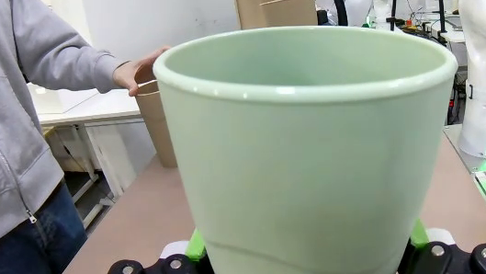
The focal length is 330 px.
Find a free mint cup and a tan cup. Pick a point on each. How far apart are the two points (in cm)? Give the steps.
Free mint cup: pixel (306, 129), depth ≈ 6.2 cm
Tan cup: pixel (147, 98), depth ≈ 57.3 cm
Offset across the image ≈ 25.0 cm
Depth offset = 57.3 - 6.2 = 51.1 cm
Distance = √(offset across the image² + depth offset²) = √(25.0² + 51.1²) = 56.9 cm
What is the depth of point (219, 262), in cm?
9.3
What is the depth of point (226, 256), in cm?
8.8
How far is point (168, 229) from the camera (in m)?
0.467
